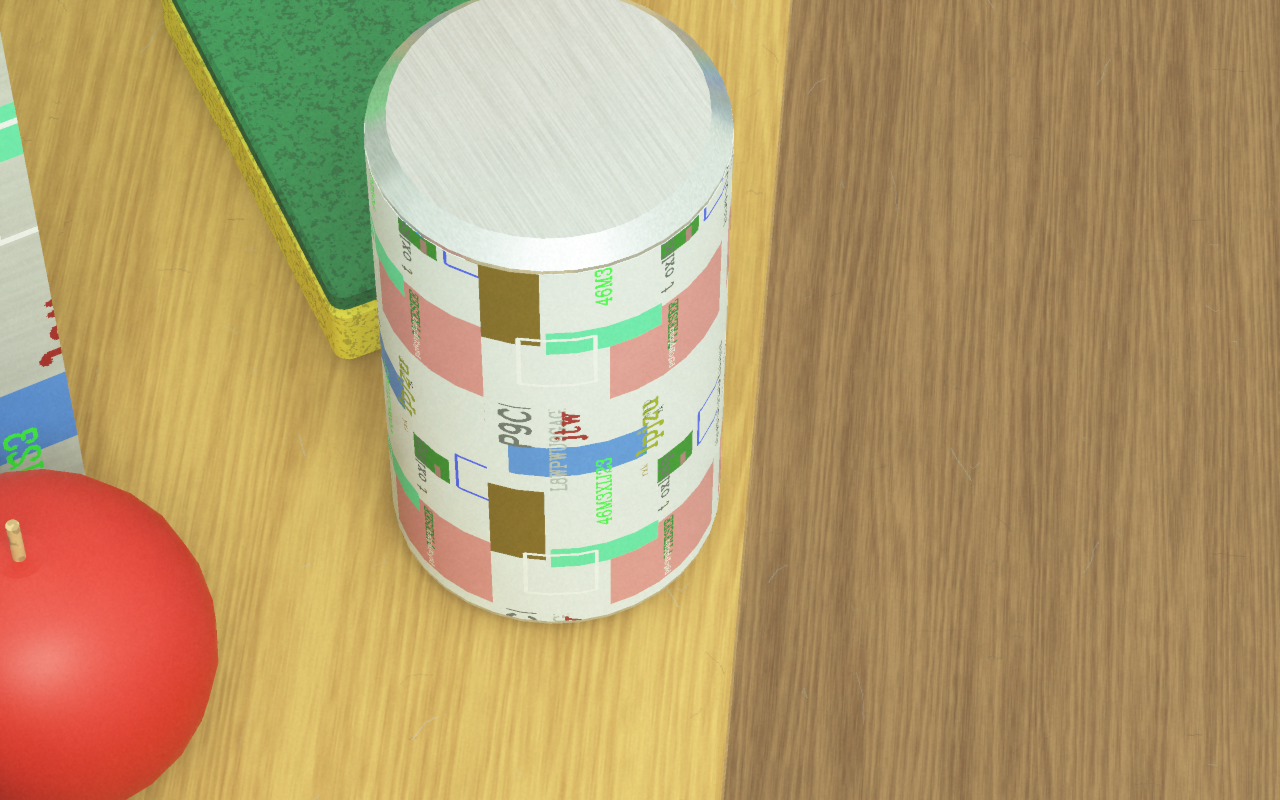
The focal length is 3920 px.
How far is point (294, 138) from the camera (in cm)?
81.9
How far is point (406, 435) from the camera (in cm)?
74.8
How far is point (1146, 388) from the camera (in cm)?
187.4
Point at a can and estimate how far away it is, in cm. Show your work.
Position in the image: (552, 300)
Endpoints: (378, 312), (726, 312)
Size in the image = 726 − 378 = 348 px
Actual size ≈ 6.4 cm
Depth = focal length × actual size ÷ size in the image = 3920 × 6.4 ÷ 348 = 72.1 cm
